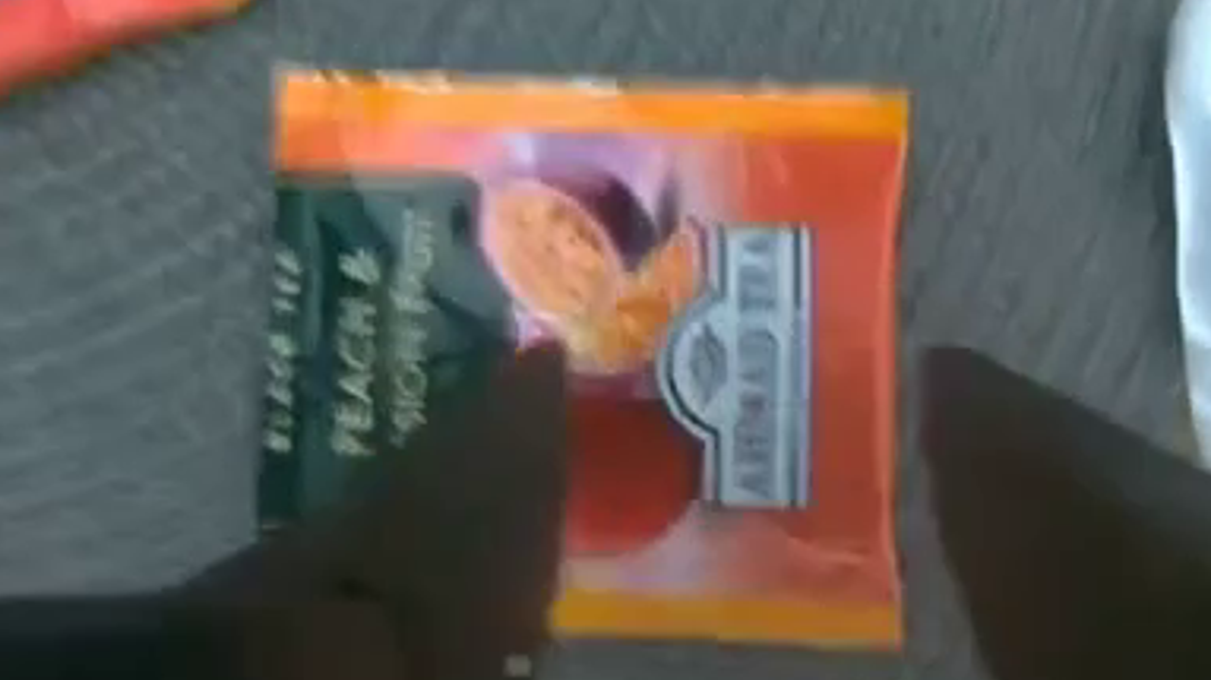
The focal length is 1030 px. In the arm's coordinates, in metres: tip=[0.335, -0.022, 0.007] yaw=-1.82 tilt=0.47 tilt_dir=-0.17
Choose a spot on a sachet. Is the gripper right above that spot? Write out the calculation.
Sachet: pixel (589, 352)
Where the gripper would land: (753, 384)
Offset right in the image ~ -0.018 m
Offset up in the image ~ 0.004 m
Image right, in the arm's axes = (cos(yaw), sin(yaw)) = (cos(-1.82), sin(-1.82)) = (-0.247, -0.969)
Image up, in the arm's axes = (-sin(yaw), cos(yaw)) = (0.969, -0.247)
Move = offset right * image right + offset up * image up = -0.018 * (-0.247, -0.969) + 0.004 * (0.969, -0.247) = (0.008, 0.016) m
Goal = tip + move = (0.335, -0.022) + (0.008, 0.016) = (0.343, -0.006) m
Length of the move = sqrt(0.008**2 + 0.016**2) = 0.018 m
Lined up (within 0.02 m)? 0.018 < 0.02, so yes
